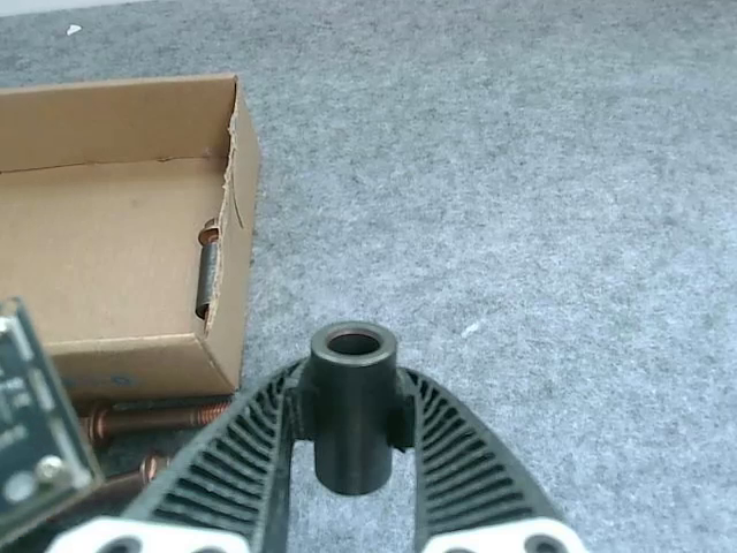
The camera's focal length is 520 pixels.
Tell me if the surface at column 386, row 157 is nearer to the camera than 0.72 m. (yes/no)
yes
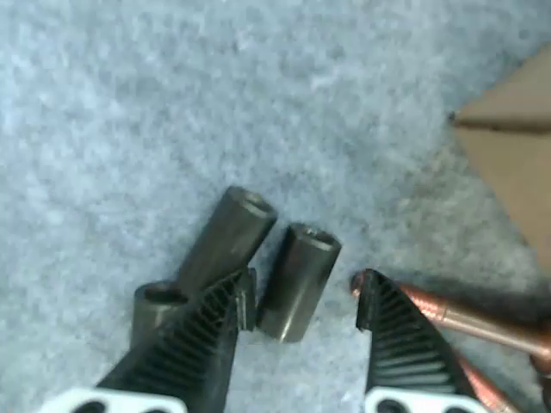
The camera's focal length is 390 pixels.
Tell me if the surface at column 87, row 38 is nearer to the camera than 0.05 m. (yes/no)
no
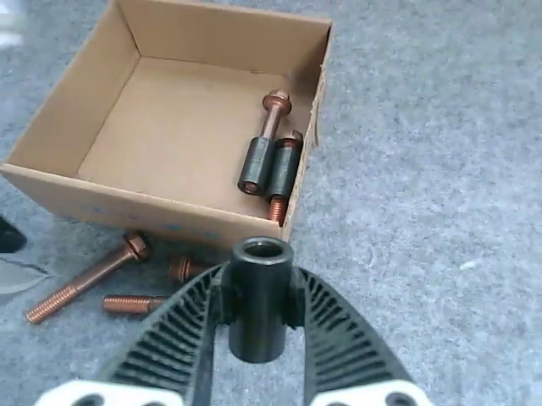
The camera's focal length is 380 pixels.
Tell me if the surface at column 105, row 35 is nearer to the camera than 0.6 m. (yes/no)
yes
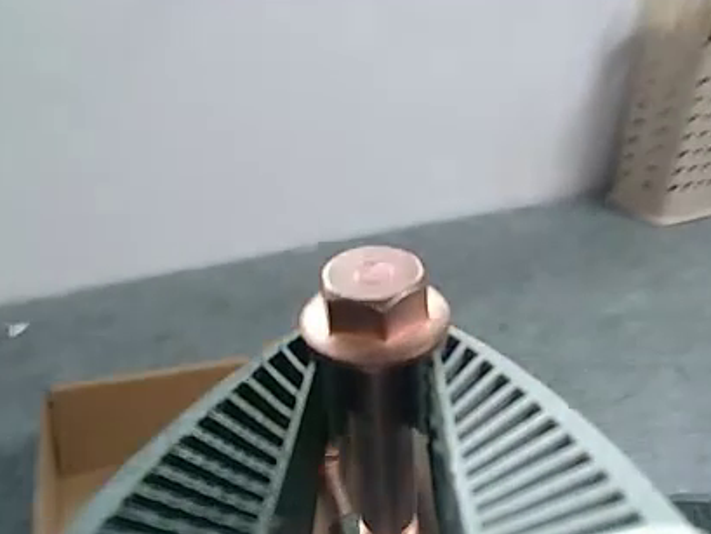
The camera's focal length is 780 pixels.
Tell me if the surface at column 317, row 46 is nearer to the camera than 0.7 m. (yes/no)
yes
